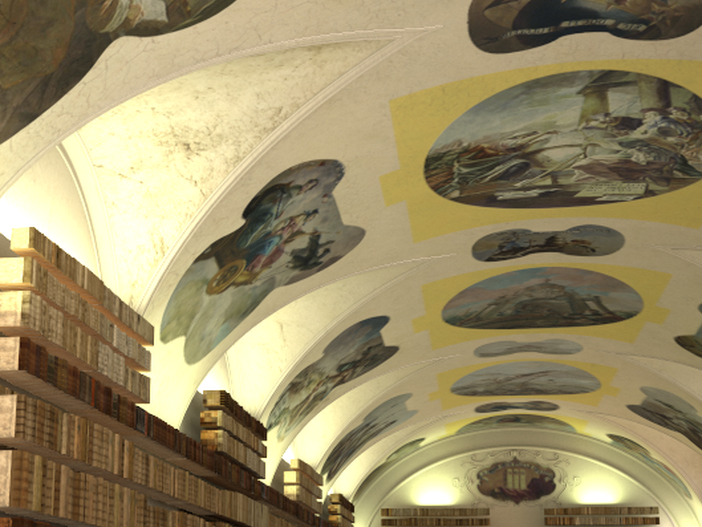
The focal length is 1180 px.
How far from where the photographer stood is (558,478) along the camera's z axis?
3777 cm

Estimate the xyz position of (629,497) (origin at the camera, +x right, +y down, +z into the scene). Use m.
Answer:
(8.69, 7.33, 37.40)

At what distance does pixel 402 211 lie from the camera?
17.0 m

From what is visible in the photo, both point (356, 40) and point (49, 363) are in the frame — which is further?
point (356, 40)

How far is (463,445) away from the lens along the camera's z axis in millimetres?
38378

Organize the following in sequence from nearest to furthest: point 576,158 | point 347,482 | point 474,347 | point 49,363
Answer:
point 49,363 < point 576,158 < point 474,347 < point 347,482

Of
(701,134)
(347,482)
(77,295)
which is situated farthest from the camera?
(347,482)

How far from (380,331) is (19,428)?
45.0ft

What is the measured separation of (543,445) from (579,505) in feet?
7.06

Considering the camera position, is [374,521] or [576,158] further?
[374,521]

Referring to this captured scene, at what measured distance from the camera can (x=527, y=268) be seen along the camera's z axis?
21.1 m

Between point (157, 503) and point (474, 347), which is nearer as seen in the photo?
point (157, 503)

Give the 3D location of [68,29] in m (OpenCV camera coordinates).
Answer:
(-2.21, -1.83, 9.17)

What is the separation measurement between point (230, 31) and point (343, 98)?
2.52 meters

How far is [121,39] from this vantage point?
977 centimetres

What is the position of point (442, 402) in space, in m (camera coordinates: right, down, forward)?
(2.49, 3.82, 32.40)

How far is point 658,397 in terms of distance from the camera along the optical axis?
1157 inches

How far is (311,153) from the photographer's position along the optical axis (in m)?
13.9

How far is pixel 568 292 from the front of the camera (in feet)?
74.1

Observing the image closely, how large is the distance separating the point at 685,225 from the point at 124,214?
8862 mm

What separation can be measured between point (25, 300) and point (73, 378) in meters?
1.29

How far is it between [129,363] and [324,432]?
1609 centimetres

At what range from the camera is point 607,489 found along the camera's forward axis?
3753 cm
